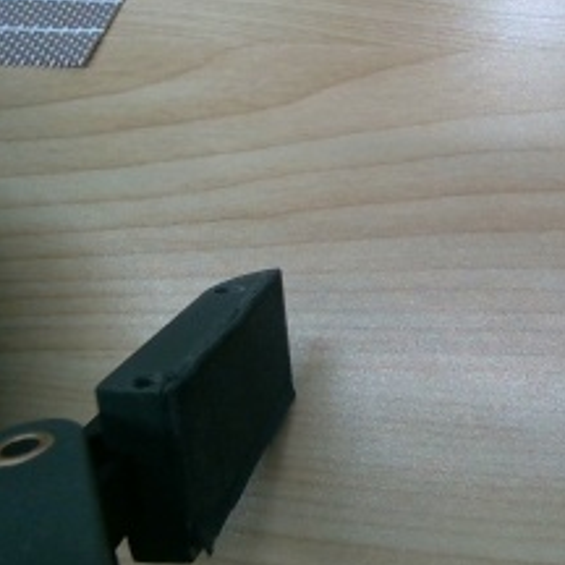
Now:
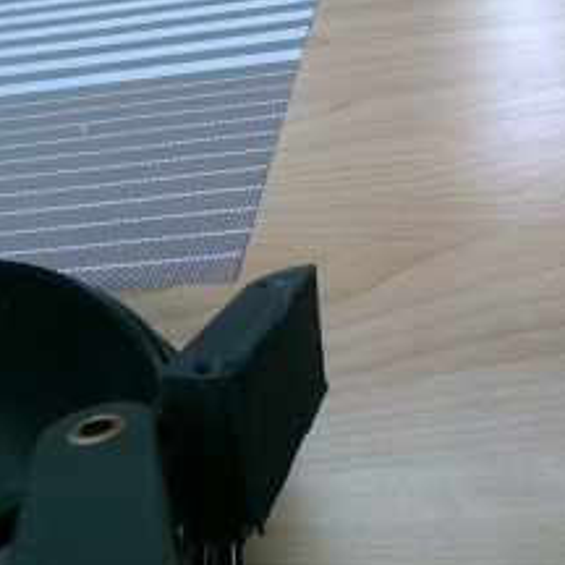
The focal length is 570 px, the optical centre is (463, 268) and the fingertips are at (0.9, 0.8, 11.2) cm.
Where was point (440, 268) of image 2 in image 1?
[395, 87]
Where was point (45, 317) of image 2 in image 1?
out of view
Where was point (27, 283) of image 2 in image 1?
out of view
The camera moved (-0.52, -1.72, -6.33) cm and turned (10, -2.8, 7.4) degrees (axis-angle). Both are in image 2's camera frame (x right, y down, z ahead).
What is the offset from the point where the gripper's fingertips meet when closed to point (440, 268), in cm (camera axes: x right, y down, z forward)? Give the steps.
Same point in image 1: (395, 87)
Lens distortion: small
Corrected for the turn = (395, 87) rotated by (-10, 2.8, -7.4) degrees = (410, 200)
Disparity in y = 200 − 268 = -68 px
Pixels from centre = 200 − 268 = -68 px
Depth = (focal length × move down − pixels from centre × move ahead) ÷ disparity = (570 × (-1.72) − (-68) × (-6.33)) ÷ (-68) = (-980.4 − 430.44) ÷ (-68) = -1410.84 ÷ (-68) = 20.7 cm
Right of the camera = (x − centre x) × depth ÷ focal length = (440 − 463) × 20.7 ÷ 570 = -0.8 cm
Down from the camera = (y − centre y) × depth ÷ focal length = (268 − 268) × 20.7 ÷ 570 = 0.0 cm
Offset = (right, down, depth) − fingertips = (-0.8, 0.0, 20.7) − (0.9, 0.8, 11.2) = (-1.7, -0.8, 9.5) cm
Would the fingertips close on that exact spot? no
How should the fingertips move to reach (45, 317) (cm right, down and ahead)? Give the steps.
Same point in image 1: out of view, so can't triangulate
Depth ≈ 17.0 cm
Right of the camera = (x − centre x) × depth ÷ focal length = (45 − 463) × 17.0 ÷ 570 = -12.5 cm
Down from the camera = (y − centre y) × depth ÷ focal length = (317 − 268) × 17.0 ÷ 570 = 1.5 cm
Offset = (right, down, depth) − fingertips = (-12.5, 1.5, 17.0) − (0.9, 0.8, 11.2) = (-13.4, 0.7, 5.8) cm
Would the fingertips close on that exact spot? no
